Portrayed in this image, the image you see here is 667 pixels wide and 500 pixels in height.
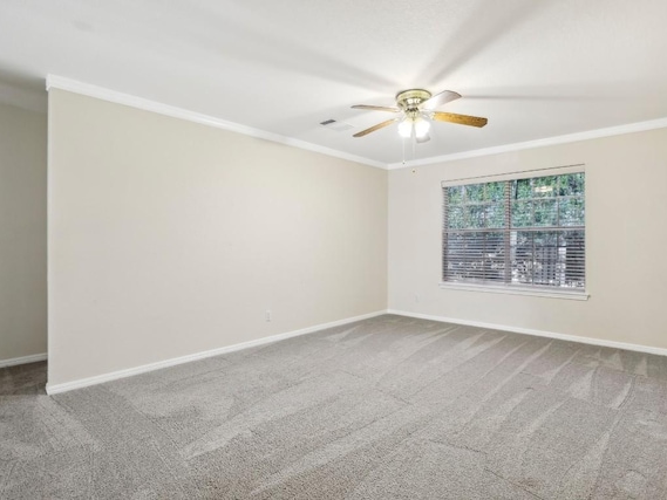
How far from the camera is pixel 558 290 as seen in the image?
4.61m

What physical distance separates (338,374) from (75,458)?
2.00 metres

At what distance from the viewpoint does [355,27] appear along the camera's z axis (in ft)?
7.36

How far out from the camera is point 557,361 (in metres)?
3.71

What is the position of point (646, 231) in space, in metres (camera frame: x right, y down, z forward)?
(3.50, -0.21, 3.95)

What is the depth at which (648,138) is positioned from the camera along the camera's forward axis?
392cm

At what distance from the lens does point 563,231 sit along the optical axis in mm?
4576

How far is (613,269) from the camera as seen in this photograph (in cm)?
416

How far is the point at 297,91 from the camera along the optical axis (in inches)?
127

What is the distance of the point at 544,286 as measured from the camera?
4.77m

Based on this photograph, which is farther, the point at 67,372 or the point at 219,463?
the point at 67,372

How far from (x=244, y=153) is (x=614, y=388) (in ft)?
14.2

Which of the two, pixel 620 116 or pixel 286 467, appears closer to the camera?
pixel 286 467

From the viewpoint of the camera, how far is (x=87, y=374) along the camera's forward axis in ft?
10.6

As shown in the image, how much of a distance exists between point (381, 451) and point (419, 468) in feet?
0.82

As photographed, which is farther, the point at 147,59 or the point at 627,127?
the point at 627,127

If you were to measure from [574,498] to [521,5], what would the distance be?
258cm

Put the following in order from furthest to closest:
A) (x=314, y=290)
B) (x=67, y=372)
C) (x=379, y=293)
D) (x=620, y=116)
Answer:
(x=379, y=293) > (x=314, y=290) > (x=620, y=116) > (x=67, y=372)

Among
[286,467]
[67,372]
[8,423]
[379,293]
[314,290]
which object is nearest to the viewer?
[286,467]

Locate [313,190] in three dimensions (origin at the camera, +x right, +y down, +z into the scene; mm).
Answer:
(-272, -835, 5077)

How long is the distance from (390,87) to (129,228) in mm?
2695

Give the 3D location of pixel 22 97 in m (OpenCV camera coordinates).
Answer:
(-2.95, -1.45, 3.55)

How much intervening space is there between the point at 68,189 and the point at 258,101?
180 centimetres
